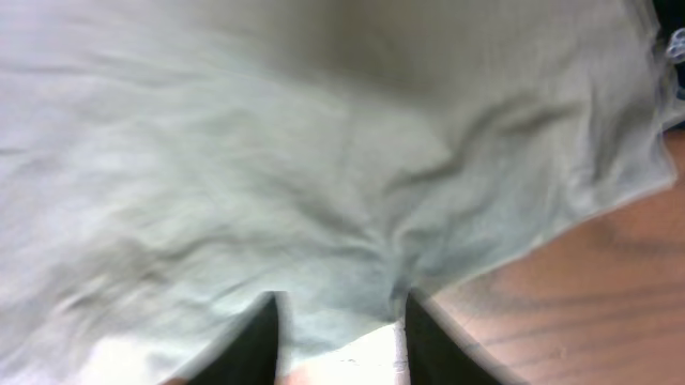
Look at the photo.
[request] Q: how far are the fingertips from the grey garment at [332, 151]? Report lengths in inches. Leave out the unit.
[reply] 4.6
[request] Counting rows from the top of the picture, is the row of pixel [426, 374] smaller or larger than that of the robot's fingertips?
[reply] larger
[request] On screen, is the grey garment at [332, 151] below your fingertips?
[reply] no
